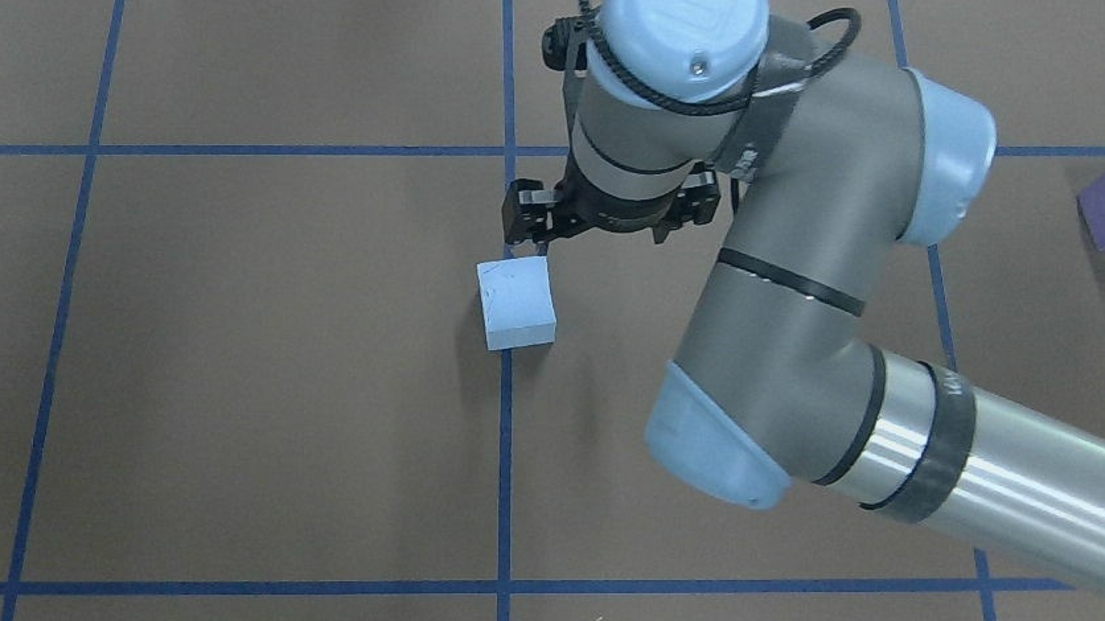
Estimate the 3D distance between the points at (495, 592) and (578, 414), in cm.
16.3
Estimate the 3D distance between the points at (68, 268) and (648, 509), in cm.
56.9
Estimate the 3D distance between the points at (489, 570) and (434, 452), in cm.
10.8
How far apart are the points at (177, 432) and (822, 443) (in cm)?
57.6
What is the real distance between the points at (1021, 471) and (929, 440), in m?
0.05
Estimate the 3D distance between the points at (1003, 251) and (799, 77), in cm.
55.0
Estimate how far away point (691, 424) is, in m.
0.44
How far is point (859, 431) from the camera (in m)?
0.43
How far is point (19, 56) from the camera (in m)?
0.93
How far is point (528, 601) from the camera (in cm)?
75.5
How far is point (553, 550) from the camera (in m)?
0.77
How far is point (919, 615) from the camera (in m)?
0.76
